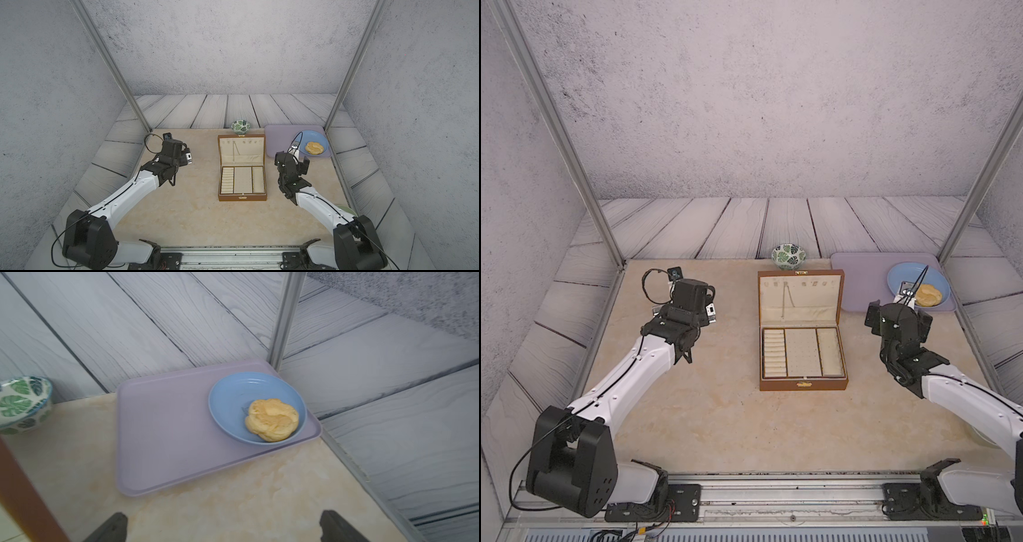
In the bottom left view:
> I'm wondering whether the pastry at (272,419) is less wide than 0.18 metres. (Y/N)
Y
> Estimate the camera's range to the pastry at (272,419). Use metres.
0.347 metres
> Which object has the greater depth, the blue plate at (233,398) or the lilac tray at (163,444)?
the blue plate
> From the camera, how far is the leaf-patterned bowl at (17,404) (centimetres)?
36.1 centimetres
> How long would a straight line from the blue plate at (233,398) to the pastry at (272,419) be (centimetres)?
10.6 centimetres
